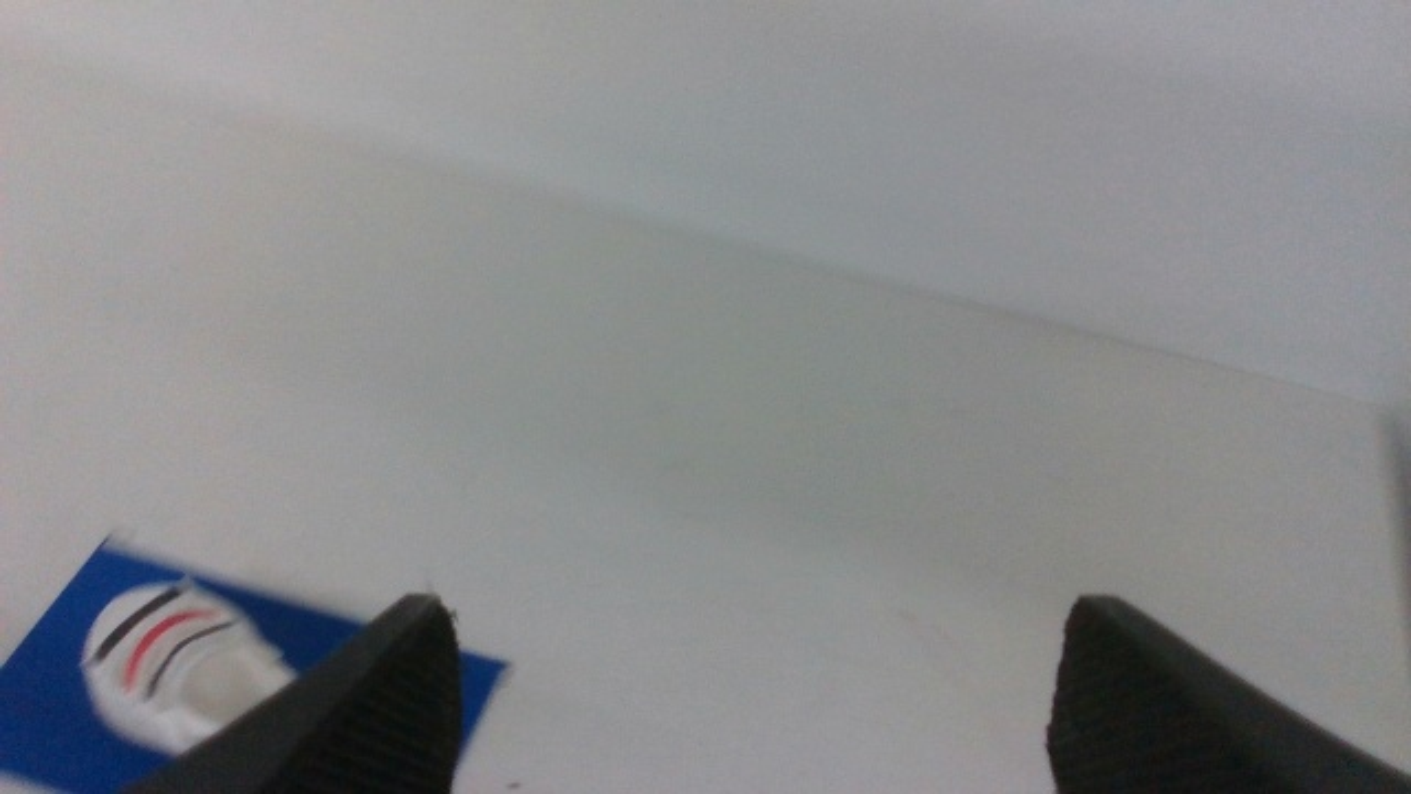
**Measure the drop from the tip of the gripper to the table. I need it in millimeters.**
300 mm.

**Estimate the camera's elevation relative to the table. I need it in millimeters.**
410 mm.

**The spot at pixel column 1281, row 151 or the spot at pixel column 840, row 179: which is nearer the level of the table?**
The spot at pixel column 840, row 179.

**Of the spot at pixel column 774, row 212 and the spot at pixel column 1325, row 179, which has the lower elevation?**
The spot at pixel column 774, row 212.

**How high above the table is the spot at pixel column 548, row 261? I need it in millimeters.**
0 mm.

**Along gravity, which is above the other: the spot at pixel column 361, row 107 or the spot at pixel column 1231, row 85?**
The spot at pixel column 1231, row 85.

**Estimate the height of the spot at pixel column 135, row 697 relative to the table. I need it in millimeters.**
18 mm.

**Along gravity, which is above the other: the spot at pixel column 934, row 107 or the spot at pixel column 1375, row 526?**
The spot at pixel column 934, row 107.

